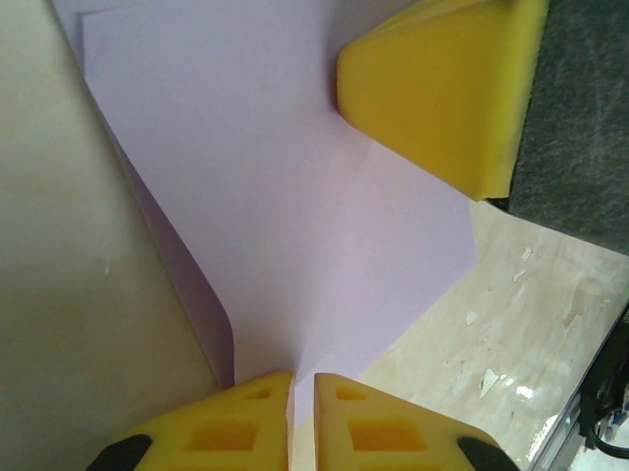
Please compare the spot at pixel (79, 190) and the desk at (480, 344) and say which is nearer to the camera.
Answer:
the spot at pixel (79, 190)
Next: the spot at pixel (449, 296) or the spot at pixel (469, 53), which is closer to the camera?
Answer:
the spot at pixel (469, 53)
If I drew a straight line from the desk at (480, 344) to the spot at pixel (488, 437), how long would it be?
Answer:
11.0 centimeters
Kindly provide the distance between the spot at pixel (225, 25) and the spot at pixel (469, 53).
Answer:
4.1 centimeters
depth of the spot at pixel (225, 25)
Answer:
7.3 centimeters
